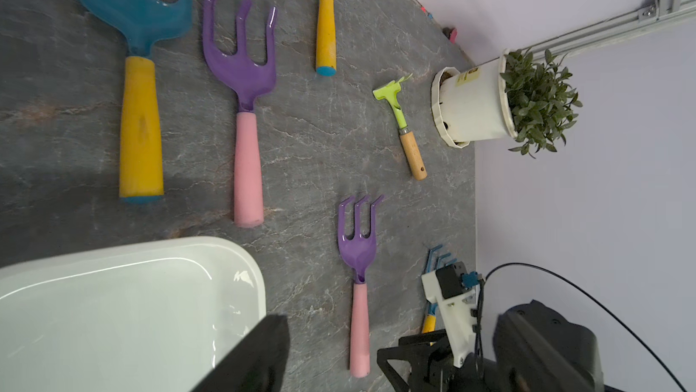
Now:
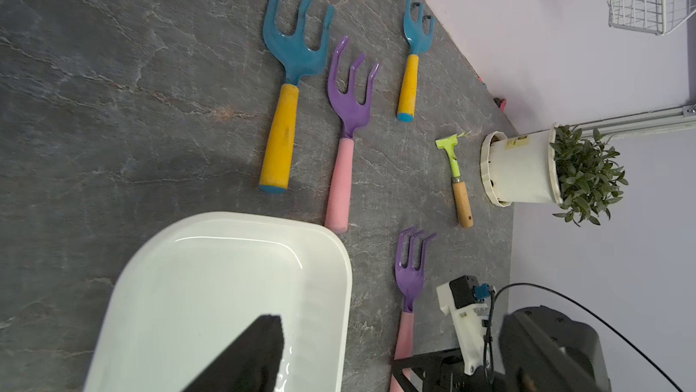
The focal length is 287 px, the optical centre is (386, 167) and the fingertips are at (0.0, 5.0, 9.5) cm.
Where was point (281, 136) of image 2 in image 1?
[136, 130]
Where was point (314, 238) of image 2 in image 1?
[207, 248]
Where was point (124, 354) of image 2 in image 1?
out of view
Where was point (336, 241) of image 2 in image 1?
[235, 250]
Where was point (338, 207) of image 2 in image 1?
[246, 198]
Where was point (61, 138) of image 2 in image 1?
out of view
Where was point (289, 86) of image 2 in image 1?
[135, 59]
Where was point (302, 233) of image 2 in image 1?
[191, 249]
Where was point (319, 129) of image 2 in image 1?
[204, 107]
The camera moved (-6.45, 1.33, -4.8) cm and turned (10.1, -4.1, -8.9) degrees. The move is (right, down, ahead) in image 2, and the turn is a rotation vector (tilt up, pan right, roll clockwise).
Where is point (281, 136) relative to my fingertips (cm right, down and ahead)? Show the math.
Match in image 1: (136, 130)
Lens distortion: small
With the camera's turn undone = (136, 130) rotated by (-10.1, 4.1, 8.9) degrees = (178, 147)
Shift in x = 178 - 281 = -103 px
Pixels from centre = 178 - 386 = -208 px
Depth = (focal length * move right - pixels from centre * move ahead) / shift = (287 * (-6.45) - (-208) * (-4.8)) / (-103) = (-1851.15 - 998.4) / (-103) = -2849.55 / (-103) = 27.7 cm
Right of the camera ≈ -10.1 cm
Down from the camera ≈ -2.8 cm
From the fingertips = (right, down, depth) - fingertips = (-10.1, -2.8, 27.7) - (0.0, 5.0, 9.5) = (-10.1, -7.8, 18.2) cm
If I closed now, would that point be between the fingertips? no
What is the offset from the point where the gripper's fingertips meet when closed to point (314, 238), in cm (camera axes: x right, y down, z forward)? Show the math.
Match in image 1: (207, 248)
Lens distortion: small
With the camera's turn undone = (207, 248) rotated by (-10.1, 4.1, 8.9) degrees = (211, 272)
Shift in x = 211 - 314 = -103 px
Pixels from centre = 211 - 386 = -175 px
Depth = (focal length * move right - pixels from centre * move ahead) / shift = (287 * (-6.45) - (-175) * (-4.8)) / (-103) = (-1851.15 - 840) / (-103) = -2691.15 / (-103) = 26.1 cm
Right of the camera ≈ -6.5 cm
Down from the camera ≈ 6.1 cm
From the fingertips = (right, down, depth) - fingertips = (-6.5, 6.1, 26.1) - (0.0, 5.0, 9.5) = (-6.5, 1.1, 16.6) cm
If I closed now, would that point be between the fingertips? no
